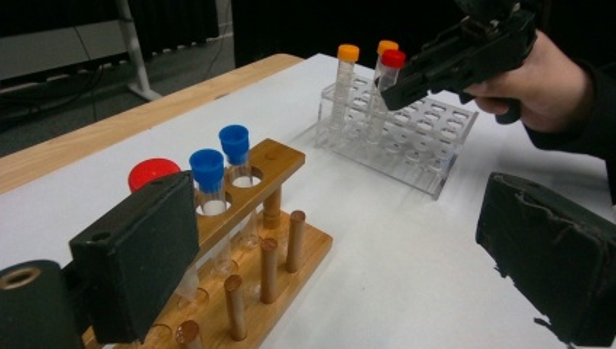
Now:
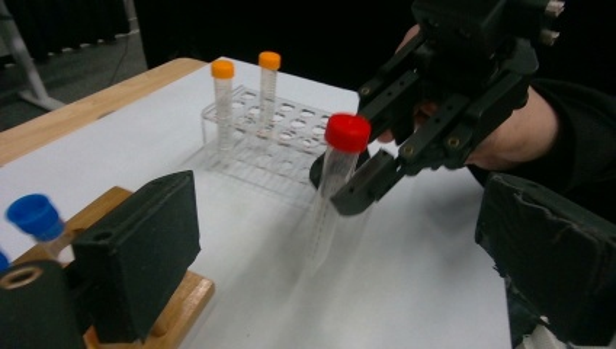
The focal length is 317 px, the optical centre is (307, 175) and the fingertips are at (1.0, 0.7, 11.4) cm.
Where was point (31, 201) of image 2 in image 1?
[229, 132]
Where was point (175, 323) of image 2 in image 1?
[303, 264]
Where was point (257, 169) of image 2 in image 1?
[363, 149]
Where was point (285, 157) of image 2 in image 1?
[395, 139]
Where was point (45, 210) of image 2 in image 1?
[244, 138]
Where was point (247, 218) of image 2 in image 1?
[354, 191]
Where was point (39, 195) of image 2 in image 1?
[238, 127]
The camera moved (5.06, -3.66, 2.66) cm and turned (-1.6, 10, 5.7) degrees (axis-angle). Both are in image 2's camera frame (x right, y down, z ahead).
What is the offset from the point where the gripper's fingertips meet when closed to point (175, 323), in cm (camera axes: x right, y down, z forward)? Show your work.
In image 1: (303, 264)
Lens distortion: small
Corrected for the turn = (303, 264) rotated by (1.6, -10, -5.7) degrees = (256, 259)
Shift in x = 256 - 175 = 81 px
Pixels from centre = 256 - 307 = -51 px
Depth = (focal length × move right - pixels from centre × move ahead) / shift = (317 × 5.06 - (-51) × 2.66) / 81 = (1604.02 - (-135.66)) / 81 = 1739.68 / 81 = 21.5 cm
Right of the camera ≈ -9.1 cm
Down from the camera ≈ 10.2 cm
Offset = (right, down, depth) - fingertips = (-9.1, 10.2, 21.5) - (1.0, 0.7, 11.4) = (-10.1, 9.5, 10.1) cm
Between the fingers? no
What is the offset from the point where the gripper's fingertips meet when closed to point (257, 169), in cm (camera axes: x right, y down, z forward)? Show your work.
In image 1: (363, 149)
Lens distortion: small
Corrected for the turn = (363, 149) rotated by (1.6, -10, -5.7) degrees = (304, 138)
Shift in x = 304 - 257 = 47 px
Pixels from centre = 304 - 307 = -3 px
Depth = (focal length × move right - pixels from centre × move ahead) / shift = (317 × 5.06 - (-3) × 2.66) / 47 = (1604.02 - (-7.98)) / 47 = 1612 / 47 = 34.3 cm
Right of the camera = (x - centre x) × depth / focal length = (257 - 307) × 34.3 / 317 = -5.4 cm
Down from the camera = (y - centre y) × depth / focal length = (169 - 175) × 34.3 / 317 = -0.6 cm
Offset = (right, down, depth) - fingertips = (-5.4, -0.6, 34.3) - (1.0, 0.7, 11.4) = (-6.4, -1.3, 22.9) cm
Between the fingers? no
